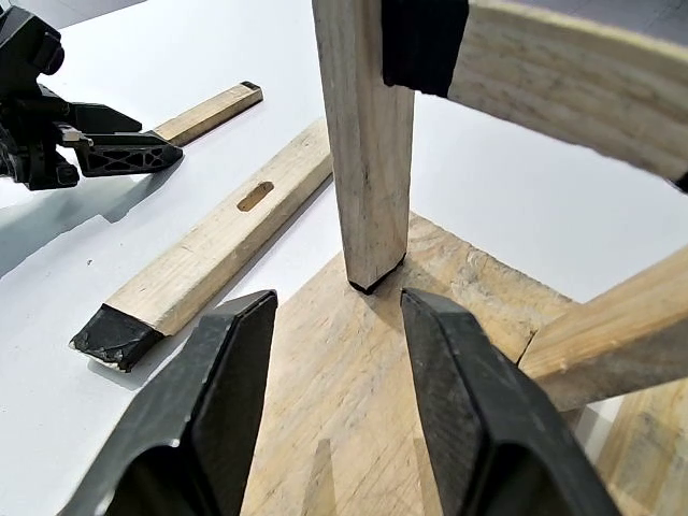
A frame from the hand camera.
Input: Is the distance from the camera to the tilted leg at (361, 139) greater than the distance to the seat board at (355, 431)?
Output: No
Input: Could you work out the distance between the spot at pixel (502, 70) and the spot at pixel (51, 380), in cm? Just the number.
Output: 23.7
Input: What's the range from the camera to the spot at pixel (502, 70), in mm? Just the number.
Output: 74
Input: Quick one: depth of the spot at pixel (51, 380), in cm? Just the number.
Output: 17.2
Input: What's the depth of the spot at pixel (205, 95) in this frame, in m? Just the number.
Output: 0.336
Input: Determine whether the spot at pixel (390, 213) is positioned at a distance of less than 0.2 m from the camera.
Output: Yes
